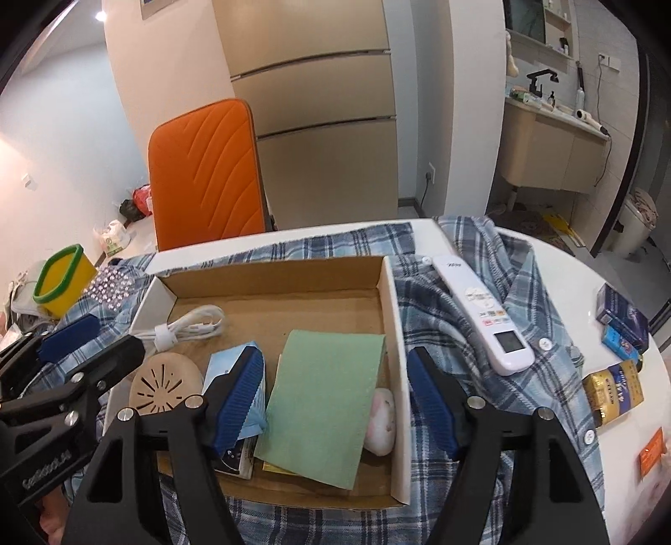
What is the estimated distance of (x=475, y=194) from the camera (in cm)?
101.1

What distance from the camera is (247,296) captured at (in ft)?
0.81

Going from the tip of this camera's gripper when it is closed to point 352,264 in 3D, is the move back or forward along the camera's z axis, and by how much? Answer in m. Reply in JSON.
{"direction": "forward", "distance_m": 0.087}

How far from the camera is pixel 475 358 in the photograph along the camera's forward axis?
0.16 metres

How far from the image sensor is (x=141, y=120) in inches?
38.09

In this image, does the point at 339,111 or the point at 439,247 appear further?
the point at 339,111

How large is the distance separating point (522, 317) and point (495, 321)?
4.3 cm

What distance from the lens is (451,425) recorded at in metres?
0.07

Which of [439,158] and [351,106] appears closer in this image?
[351,106]

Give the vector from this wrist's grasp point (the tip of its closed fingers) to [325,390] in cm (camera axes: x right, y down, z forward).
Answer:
(-0.7, 2.8, 1.6)

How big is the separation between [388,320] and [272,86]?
0.82m

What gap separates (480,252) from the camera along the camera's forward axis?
24.4cm

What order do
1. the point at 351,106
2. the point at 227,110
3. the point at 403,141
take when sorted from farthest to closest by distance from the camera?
the point at 403,141, the point at 351,106, the point at 227,110

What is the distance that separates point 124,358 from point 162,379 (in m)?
0.07

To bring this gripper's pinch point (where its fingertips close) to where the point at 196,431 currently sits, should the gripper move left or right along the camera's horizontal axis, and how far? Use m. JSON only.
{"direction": "left", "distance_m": 0.042}

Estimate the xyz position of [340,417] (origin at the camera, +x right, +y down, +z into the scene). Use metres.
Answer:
(0.003, 0.076, 0.132)

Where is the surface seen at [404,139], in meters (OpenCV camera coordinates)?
(0.386, -0.801, 1.244)

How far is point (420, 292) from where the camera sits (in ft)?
0.71

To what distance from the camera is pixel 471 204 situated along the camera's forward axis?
1.05 meters

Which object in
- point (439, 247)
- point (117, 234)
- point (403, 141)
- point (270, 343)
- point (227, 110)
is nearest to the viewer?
point (270, 343)

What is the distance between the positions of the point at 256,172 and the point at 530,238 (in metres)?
0.44

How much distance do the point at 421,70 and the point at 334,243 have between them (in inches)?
47.66

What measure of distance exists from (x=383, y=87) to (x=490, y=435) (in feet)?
2.94

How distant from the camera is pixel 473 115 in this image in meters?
0.73

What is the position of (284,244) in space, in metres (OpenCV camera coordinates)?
(-0.062, -0.046, 0.307)

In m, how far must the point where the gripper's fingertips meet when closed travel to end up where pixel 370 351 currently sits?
0.03
